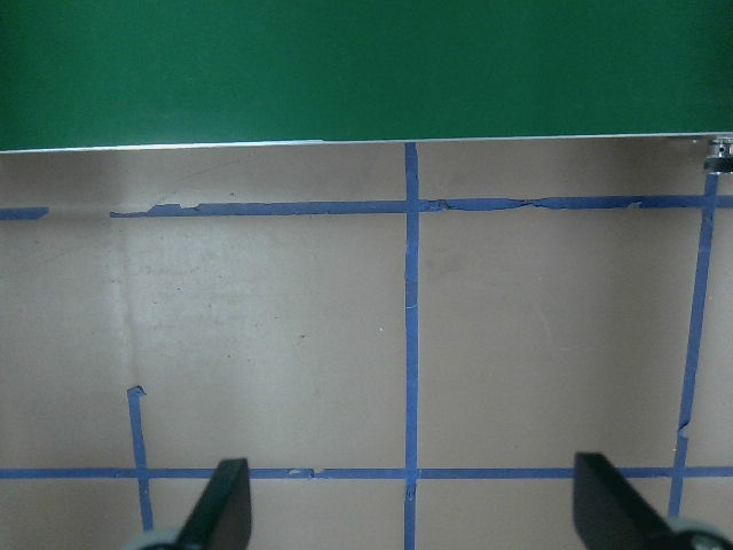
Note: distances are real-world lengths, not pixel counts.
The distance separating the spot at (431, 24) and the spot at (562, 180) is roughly seventeen centimetres.
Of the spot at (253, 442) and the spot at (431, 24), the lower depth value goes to the spot at (431, 24).
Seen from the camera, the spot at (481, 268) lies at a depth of forty-four centimetres.
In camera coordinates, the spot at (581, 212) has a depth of forty-three centimetres.
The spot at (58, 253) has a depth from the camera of forty-five centimetres.
